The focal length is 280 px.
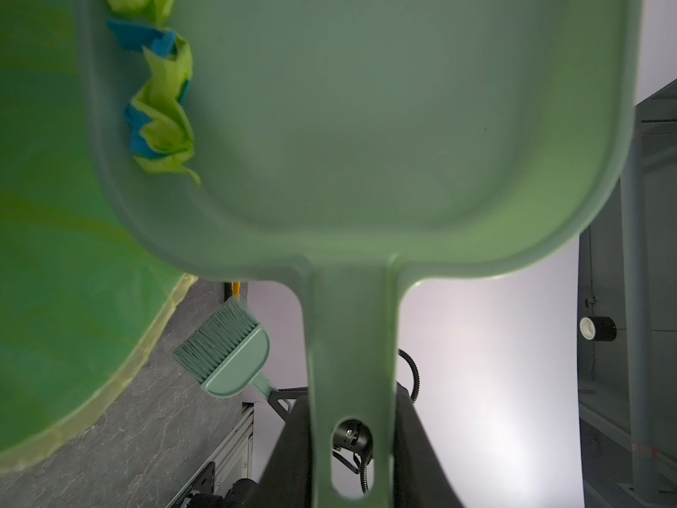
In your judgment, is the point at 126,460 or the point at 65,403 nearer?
the point at 65,403

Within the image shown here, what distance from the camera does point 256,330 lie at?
47.6 cm

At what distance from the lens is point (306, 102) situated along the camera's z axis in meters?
0.094

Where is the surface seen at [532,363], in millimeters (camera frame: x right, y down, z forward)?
(536, 283, 780)

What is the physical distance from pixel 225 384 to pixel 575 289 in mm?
891

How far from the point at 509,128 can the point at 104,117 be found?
11.9cm

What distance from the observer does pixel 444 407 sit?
0.811 meters

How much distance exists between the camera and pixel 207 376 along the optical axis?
444 mm

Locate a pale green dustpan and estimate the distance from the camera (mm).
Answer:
[373, 131], 95 mm

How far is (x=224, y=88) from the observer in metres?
0.094

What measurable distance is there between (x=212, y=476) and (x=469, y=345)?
698 millimetres

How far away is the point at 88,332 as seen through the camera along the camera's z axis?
109 millimetres

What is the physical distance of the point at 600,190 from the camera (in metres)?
0.070

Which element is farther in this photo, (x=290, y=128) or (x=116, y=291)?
(x=116, y=291)

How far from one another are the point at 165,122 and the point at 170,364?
1.747ft

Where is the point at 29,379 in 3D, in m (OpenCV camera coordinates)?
(-0.099, 0.037, 0.094)

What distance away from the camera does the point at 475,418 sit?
2.620 feet

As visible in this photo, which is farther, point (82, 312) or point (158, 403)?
point (158, 403)
